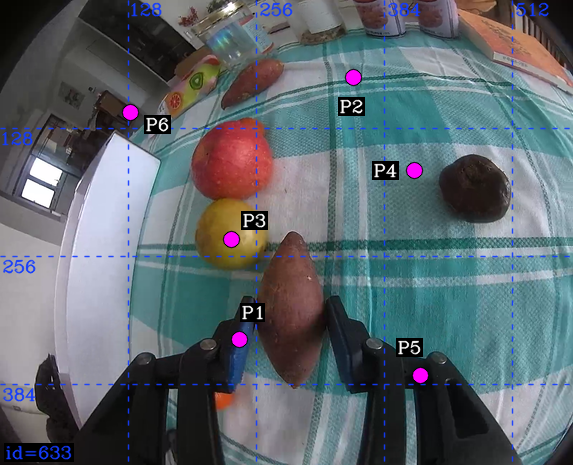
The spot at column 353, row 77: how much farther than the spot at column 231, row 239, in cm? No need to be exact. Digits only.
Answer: 4
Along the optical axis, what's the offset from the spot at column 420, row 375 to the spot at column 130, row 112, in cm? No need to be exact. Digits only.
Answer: 262
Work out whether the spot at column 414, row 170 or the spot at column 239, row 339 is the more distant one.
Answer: spot at column 414, row 170
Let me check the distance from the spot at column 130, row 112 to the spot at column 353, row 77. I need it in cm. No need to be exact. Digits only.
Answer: 453
